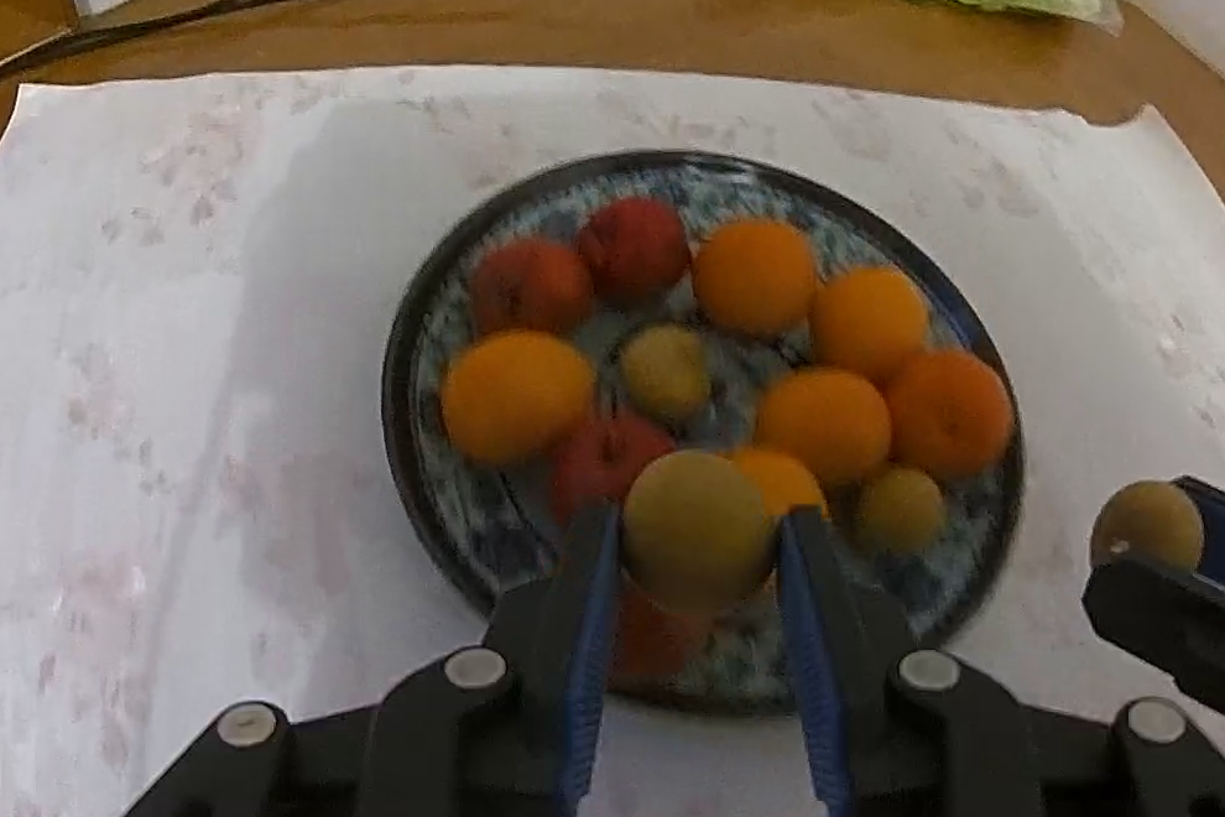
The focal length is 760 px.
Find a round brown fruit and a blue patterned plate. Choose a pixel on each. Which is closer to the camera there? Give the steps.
Round brown fruit: at (697, 530), depth ~ 11.2 cm
Blue patterned plate: at (426, 474), depth ~ 16.7 cm
Comparison: 11.2 < 16.7
Closer: round brown fruit
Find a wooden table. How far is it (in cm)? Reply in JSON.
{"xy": [601, 5], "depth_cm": 35.1}
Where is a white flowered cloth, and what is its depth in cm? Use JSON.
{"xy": [104, 474], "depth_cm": 15.7}
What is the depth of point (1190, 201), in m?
0.336
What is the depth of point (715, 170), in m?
0.250
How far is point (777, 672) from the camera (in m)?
0.159
